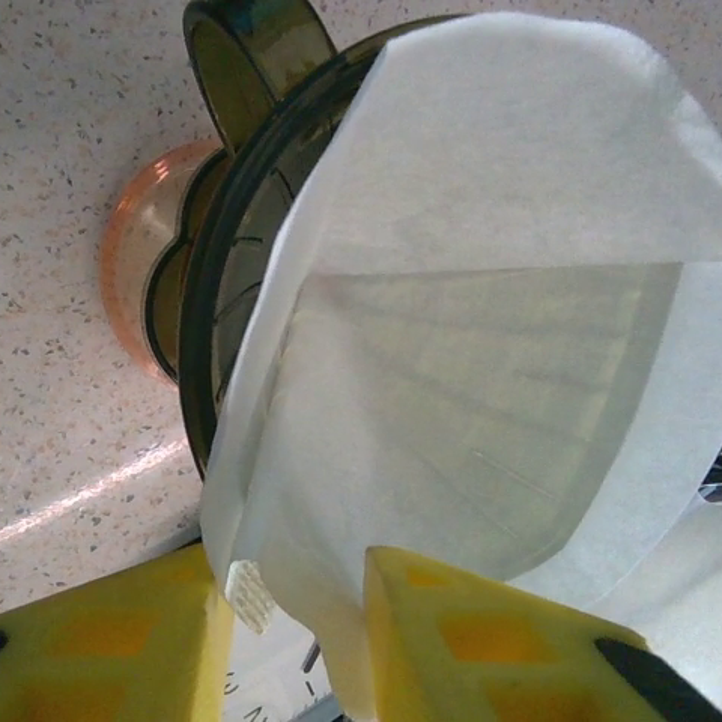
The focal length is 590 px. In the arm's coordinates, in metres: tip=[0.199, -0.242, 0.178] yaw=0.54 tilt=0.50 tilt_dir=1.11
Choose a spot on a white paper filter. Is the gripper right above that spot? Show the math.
White paper filter: pixel (492, 375)
Going straight down, the gripper lands at: (298, 575)
Offset right in the image ≈ 0.061 m
Offset up in the image ≈ 0.020 m
Image right, in the arm's axes = (cos(yaw), sin(yaw)) = (cos(0.54), sin(0.54)) = (0.858, 0.514)
Image up, in the arm's axes = (-sin(yaw), cos(yaw)) = (-0.514, 0.858)
Move = offset right × image right + offset up × image up = 0.061 × (0.858, 0.514) + 0.020 × (-0.514, 0.858) = (0.042, 0.049) m
Goal = tip + move = (0.199, -0.242) + (0.042, 0.049) = (0.241, -0.193) m
Distance to move = √(0.042² + 0.049²) = 0.065 m
Lined up (within 0.02 m)? 0.065 ≥ 0.02, so no
